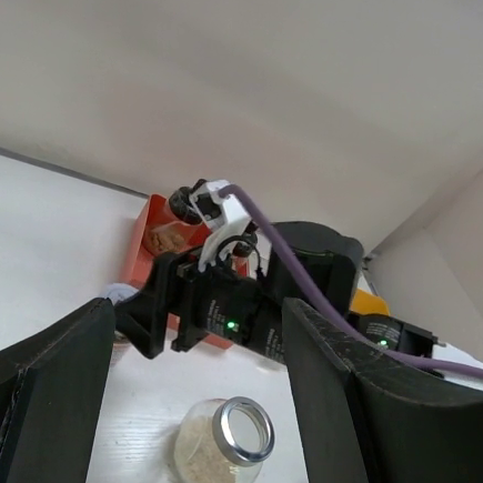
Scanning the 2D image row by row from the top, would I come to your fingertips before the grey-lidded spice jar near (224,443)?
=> Yes.
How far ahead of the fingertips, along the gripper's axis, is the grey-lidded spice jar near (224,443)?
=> The grey-lidded spice jar near (224,443) lies ahead of the gripper tips, along the gripper axis, by 0.045 meters.
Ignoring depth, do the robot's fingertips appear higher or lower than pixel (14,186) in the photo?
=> The robot's fingertips are lower in the photo.
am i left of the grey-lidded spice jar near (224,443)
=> Yes
